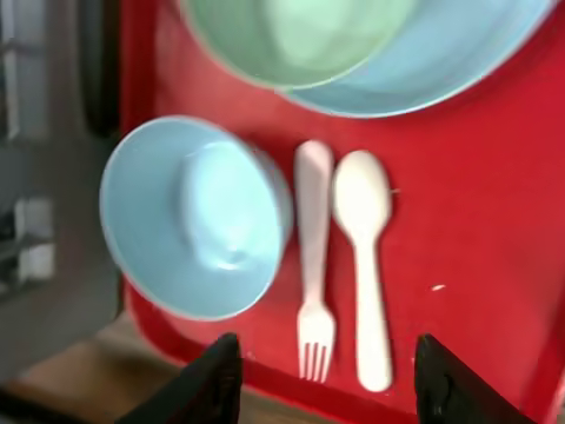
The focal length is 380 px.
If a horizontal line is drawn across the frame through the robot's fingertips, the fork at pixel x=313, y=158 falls above it.
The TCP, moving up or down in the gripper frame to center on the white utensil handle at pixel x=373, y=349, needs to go 0.112 meters down.
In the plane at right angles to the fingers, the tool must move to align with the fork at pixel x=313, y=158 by 0.009 meters to the left and 0.005 meters up.
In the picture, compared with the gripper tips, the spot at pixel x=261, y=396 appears lower.
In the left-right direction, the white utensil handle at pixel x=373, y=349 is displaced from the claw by 0.029 meters to the right.
